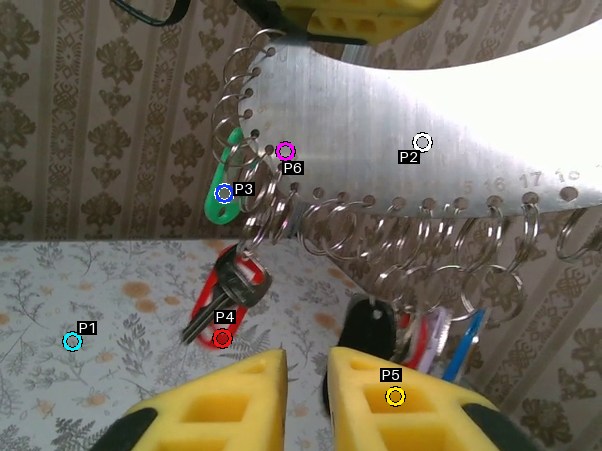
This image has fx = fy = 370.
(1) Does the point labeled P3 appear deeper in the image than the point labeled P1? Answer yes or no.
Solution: no
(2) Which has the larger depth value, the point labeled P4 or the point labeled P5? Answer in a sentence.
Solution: The farther one is the point labeled P4.
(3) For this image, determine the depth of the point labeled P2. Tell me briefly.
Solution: Roughly 120 mm from the viewpoint.
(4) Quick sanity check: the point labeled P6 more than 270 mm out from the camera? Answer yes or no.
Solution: no
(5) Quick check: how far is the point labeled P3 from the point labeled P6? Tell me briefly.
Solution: Best guess: 35 mm.
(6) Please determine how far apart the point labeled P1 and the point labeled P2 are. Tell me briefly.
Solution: Estimated: 470 mm.
